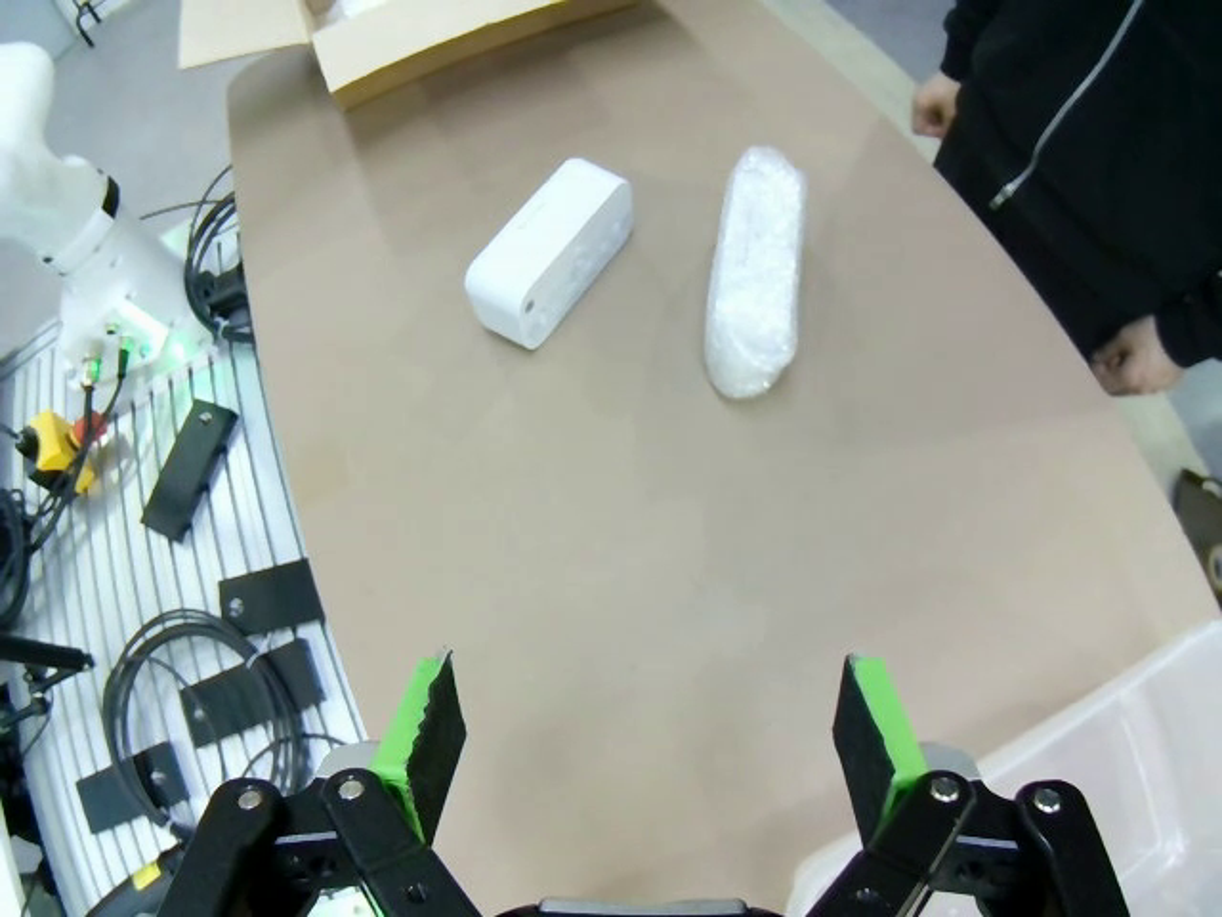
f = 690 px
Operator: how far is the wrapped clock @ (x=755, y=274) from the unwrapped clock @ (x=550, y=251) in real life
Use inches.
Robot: 5 in
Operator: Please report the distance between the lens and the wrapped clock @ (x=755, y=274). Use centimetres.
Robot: 41 cm
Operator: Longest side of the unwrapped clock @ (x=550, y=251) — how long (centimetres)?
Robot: 14 cm
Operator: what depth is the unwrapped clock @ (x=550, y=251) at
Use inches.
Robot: 17 in
